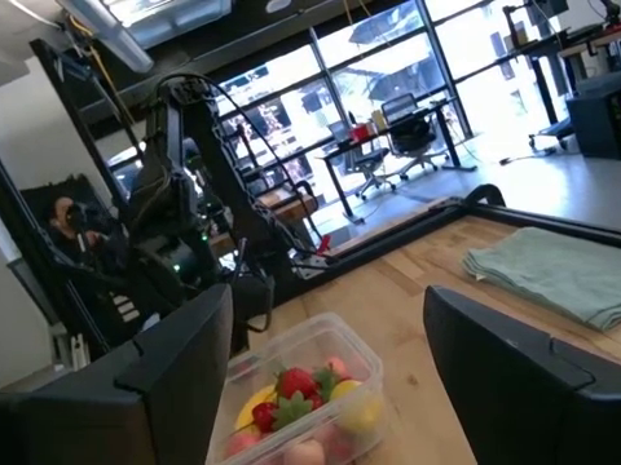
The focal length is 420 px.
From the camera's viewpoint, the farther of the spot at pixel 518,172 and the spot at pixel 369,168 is the spot at pixel 369,168.
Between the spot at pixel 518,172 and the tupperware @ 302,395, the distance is 12.6 ft.
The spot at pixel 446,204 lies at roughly 2.9 ft from the camera.
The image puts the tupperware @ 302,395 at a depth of 1.3 ft.
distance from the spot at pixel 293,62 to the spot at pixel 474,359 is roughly 14.4 ft
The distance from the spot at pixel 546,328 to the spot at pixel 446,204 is 1.6 ft.
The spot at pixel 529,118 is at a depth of 14.0 ft.
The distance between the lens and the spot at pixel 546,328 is 1.3 ft.
